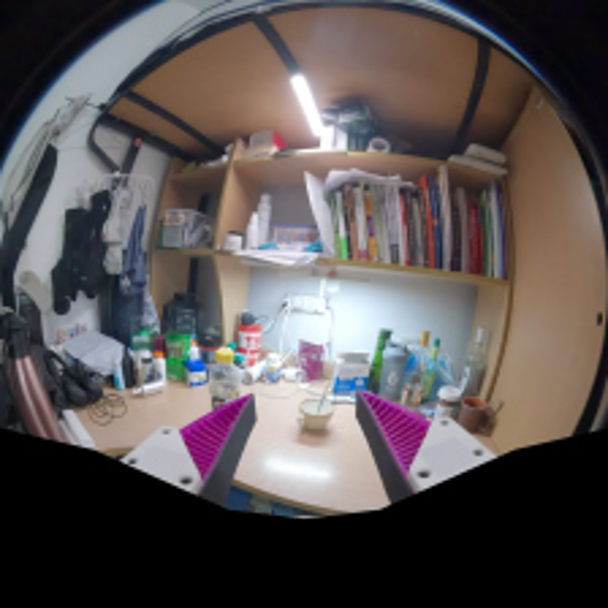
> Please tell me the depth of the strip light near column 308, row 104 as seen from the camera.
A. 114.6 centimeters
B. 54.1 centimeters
B
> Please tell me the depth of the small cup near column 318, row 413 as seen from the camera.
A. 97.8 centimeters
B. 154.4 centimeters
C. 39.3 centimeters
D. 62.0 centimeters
D
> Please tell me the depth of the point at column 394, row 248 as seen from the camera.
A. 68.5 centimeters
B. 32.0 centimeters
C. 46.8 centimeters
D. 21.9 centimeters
A
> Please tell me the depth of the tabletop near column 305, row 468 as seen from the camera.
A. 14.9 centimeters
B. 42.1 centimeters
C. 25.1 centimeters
B
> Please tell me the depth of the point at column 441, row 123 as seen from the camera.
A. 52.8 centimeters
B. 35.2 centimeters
A
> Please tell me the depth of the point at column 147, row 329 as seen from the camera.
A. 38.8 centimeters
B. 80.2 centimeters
B
